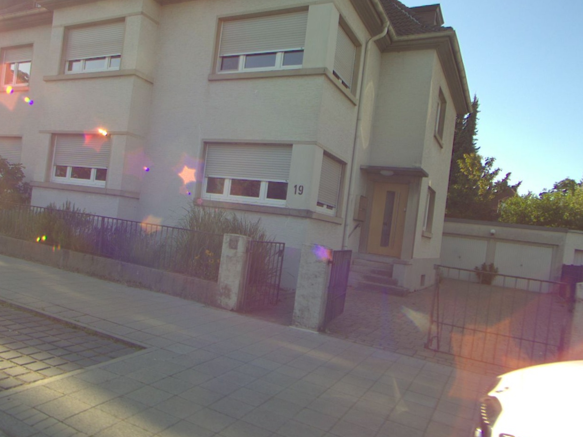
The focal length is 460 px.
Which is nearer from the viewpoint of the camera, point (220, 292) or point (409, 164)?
point (220, 292)

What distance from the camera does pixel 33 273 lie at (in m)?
8.34

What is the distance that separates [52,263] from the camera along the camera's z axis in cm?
908

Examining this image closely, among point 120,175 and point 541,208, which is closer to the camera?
point 120,175

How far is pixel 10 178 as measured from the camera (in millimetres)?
12648

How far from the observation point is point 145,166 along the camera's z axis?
39.7 ft

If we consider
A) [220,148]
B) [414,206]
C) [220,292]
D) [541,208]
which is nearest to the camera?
[220,292]

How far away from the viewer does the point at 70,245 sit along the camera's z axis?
359 inches

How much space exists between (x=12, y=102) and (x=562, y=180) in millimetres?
44587

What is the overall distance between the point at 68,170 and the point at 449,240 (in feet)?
59.4

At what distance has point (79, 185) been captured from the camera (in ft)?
40.4

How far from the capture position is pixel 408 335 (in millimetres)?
7713

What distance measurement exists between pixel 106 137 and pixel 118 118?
701 mm

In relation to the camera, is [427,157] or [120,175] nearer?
[120,175]

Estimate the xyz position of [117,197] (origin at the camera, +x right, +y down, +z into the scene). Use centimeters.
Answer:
(-445, -51, 1143)

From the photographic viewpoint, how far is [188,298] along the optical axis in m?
7.66

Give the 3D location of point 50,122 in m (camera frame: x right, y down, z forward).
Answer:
(-6.97, -2.69, 12.70)

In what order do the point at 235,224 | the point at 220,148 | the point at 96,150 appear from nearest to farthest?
the point at 235,224 < the point at 220,148 < the point at 96,150

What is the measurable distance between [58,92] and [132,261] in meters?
6.85

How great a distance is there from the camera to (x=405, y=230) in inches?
535

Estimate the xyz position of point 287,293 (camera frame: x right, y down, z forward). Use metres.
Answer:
(-0.09, 1.47, 9.43)

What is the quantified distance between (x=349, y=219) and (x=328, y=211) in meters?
0.86

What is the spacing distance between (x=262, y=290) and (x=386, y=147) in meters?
6.89
